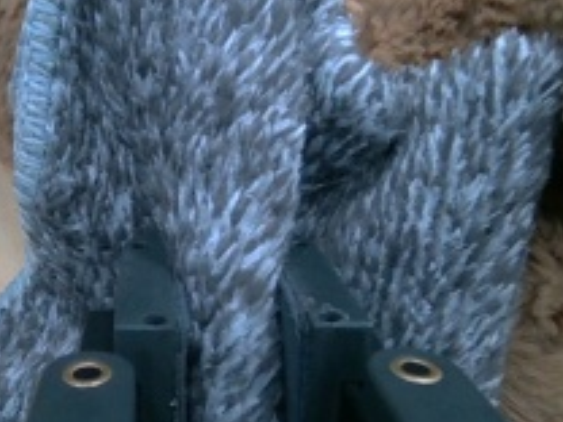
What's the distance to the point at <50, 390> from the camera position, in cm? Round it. Close to 6 centimetres.
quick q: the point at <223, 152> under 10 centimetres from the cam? Yes.
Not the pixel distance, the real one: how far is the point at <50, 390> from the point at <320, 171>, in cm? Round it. It's about 6 centimetres.
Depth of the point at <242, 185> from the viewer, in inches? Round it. The camera is 3 inches from the point at <242, 185>.
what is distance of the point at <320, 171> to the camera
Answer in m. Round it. It's about 0.11 metres away.
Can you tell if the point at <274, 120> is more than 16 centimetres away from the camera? No.
